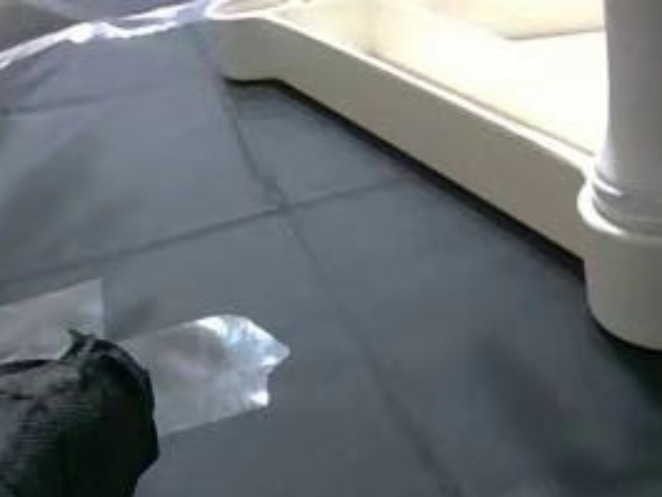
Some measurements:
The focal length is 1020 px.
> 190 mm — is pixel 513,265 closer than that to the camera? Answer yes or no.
No.
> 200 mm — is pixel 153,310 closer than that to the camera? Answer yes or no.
No.
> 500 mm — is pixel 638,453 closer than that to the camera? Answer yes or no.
Yes.
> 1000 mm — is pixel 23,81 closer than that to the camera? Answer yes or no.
Yes.
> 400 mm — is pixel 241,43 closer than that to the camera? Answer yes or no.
No.
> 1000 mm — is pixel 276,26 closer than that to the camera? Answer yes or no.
Yes.
